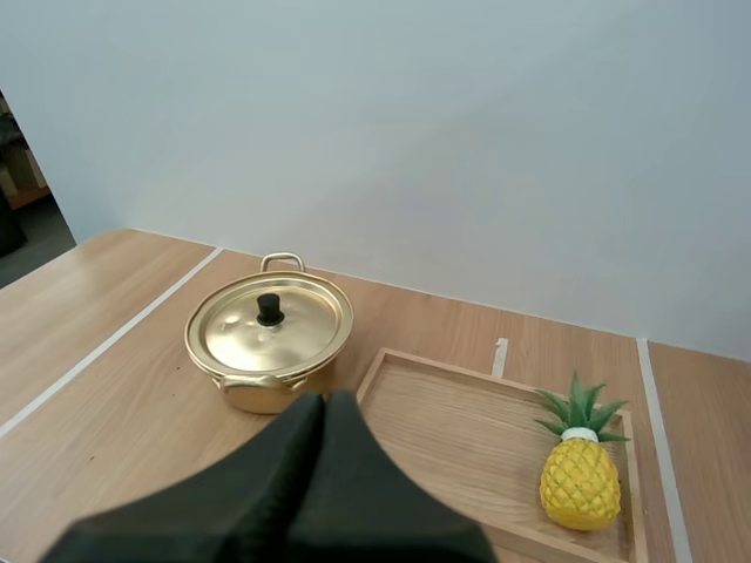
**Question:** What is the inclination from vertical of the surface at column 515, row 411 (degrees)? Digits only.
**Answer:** 89

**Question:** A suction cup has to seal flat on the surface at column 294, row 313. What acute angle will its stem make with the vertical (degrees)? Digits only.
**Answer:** 9

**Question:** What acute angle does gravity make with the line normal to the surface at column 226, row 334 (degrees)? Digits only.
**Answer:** 12

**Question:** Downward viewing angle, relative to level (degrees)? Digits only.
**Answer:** 35

